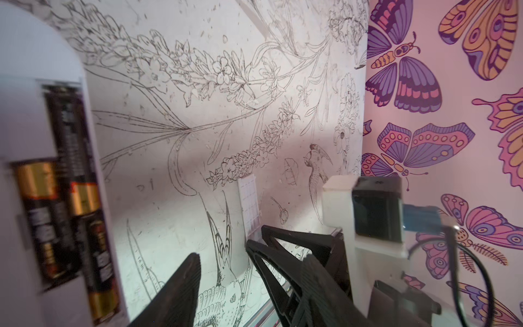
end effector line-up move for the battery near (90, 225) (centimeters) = left 6.6, then up 3.2
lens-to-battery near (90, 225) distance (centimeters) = 7.5
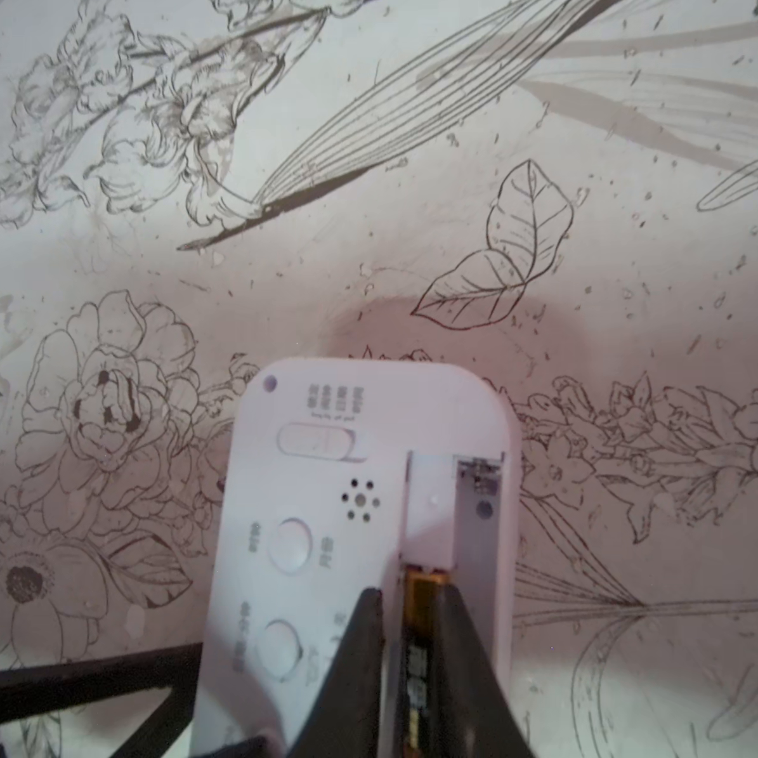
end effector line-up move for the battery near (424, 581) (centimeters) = right 0.3, then up 0.4
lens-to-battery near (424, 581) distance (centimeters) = 9.8
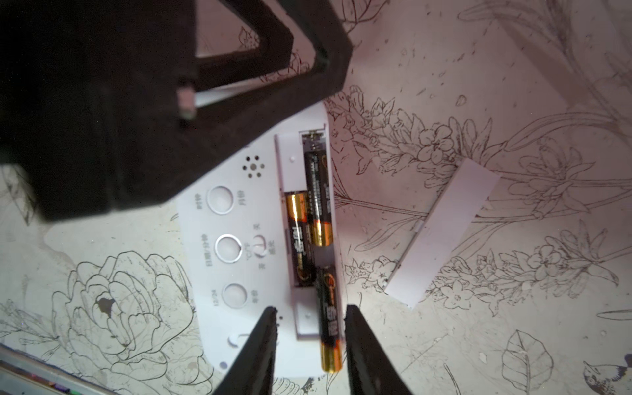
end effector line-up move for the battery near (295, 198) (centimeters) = left 0.8, then up 4.0
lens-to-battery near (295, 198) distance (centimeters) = 10.3
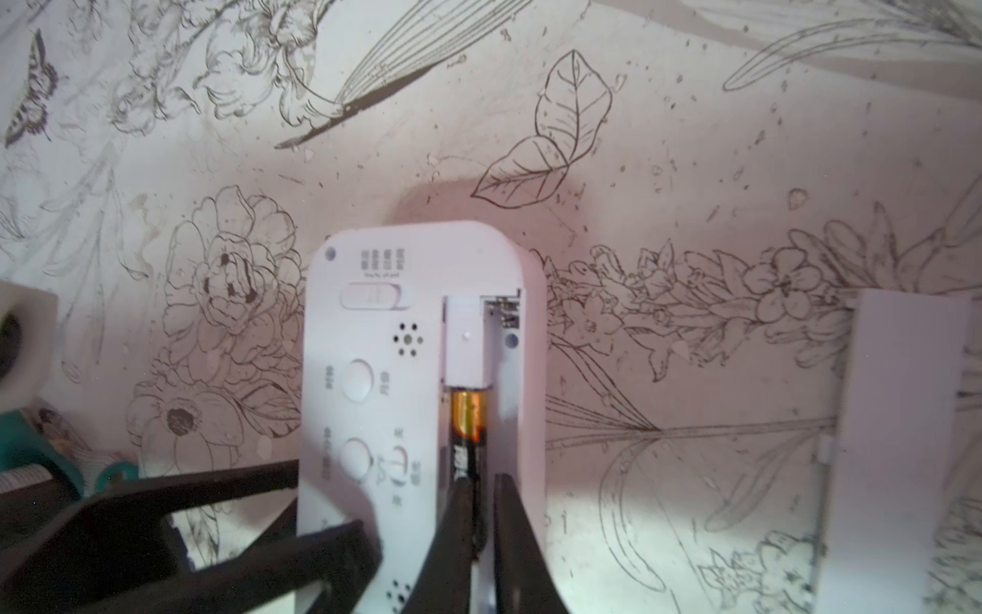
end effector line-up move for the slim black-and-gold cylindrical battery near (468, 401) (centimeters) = left 0.5, then up 1.9
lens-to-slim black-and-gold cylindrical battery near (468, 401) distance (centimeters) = 10.0
